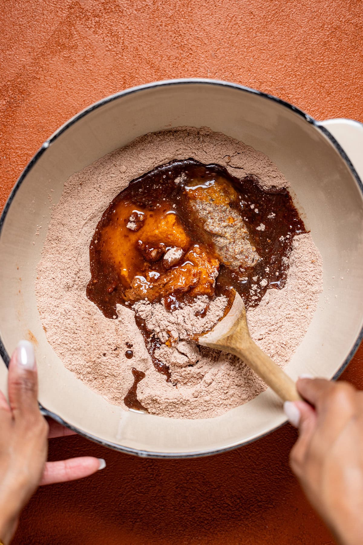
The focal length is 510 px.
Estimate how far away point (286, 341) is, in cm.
39.0
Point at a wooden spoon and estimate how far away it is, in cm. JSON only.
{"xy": [249, 350], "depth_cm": 36.4}
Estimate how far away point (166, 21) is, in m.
0.399
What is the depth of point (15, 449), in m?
0.332
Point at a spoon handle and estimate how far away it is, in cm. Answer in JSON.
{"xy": [268, 370], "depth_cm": 35.0}
